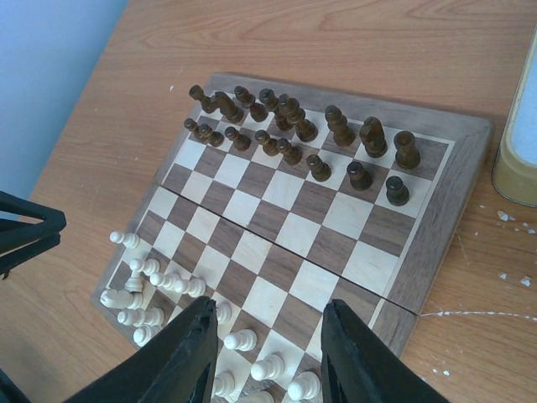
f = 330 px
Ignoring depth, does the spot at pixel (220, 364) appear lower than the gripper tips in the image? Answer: Yes.
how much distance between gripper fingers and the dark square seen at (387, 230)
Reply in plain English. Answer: Straight-line range from the fingertips to the dark square seen at (387, 230): 160 millimeters.
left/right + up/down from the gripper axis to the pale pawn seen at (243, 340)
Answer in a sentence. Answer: To line the gripper up with the pale pawn seen at (243, 340) in its own frame, it should move 21 millimeters to the left and 128 millimeters down.
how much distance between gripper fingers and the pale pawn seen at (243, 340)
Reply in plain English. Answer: Straight-line range from the fingertips to the pale pawn seen at (243, 340): 160 millimeters.
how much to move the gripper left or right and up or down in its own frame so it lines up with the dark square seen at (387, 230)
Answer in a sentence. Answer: The alignment correction needed for the dark square seen at (387, 230) in the tool frame is 81 millimeters to the right and 53 millimeters down.
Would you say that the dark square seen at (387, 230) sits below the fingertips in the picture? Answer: No.
